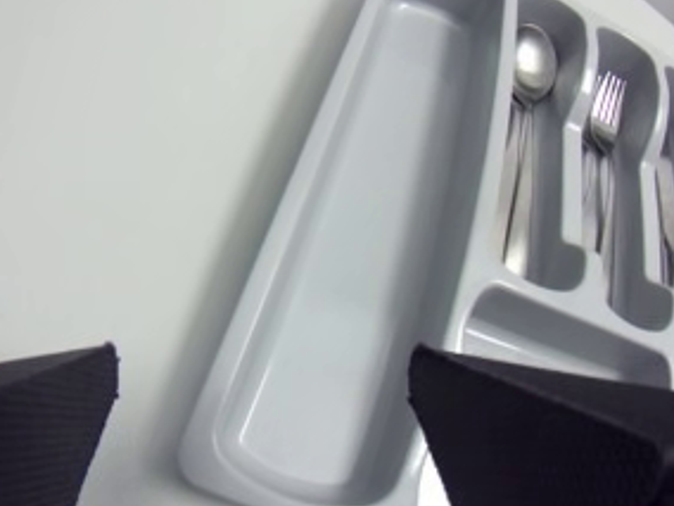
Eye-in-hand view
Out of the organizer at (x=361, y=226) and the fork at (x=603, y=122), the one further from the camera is the fork.
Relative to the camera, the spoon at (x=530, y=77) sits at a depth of 34 centimeters.
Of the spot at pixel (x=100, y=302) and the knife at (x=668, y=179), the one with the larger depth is the knife at (x=668, y=179).
